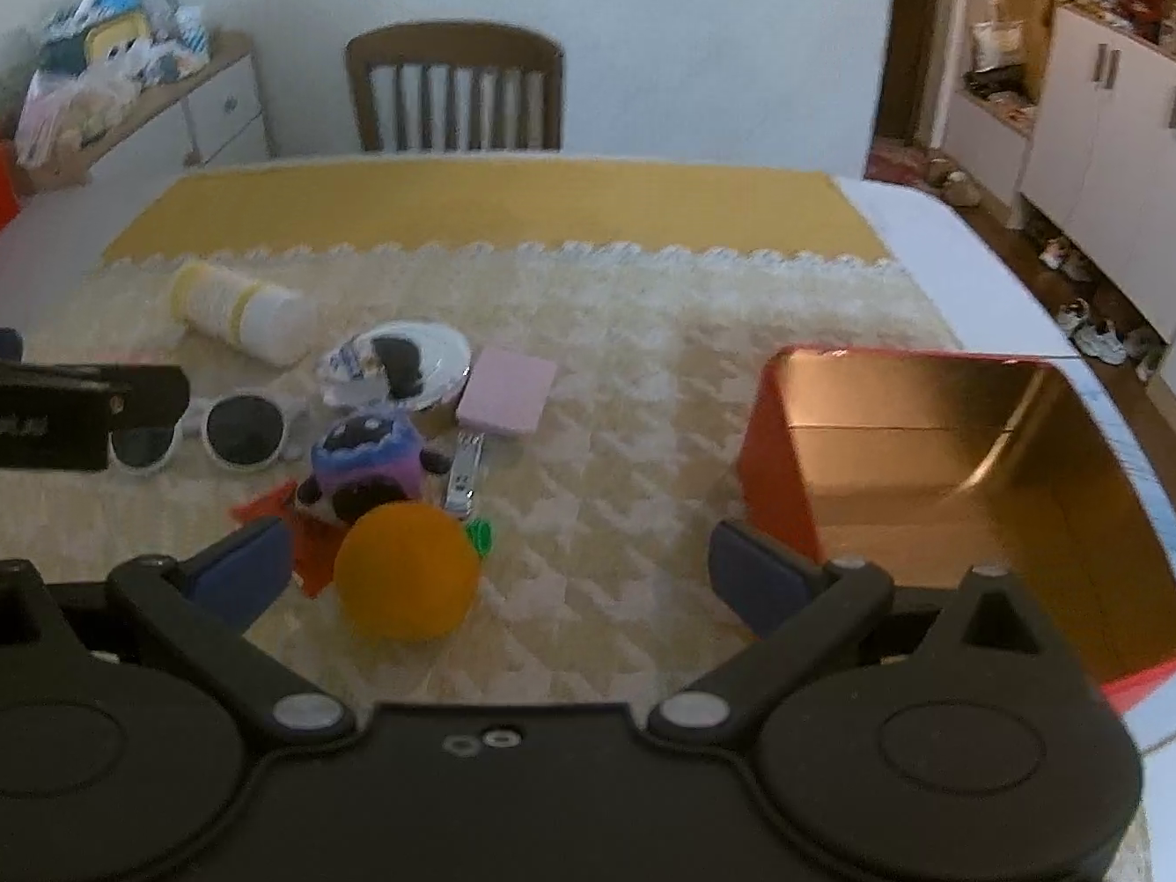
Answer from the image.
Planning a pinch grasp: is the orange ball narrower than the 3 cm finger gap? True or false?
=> false
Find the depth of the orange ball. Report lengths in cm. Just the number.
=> 22.3
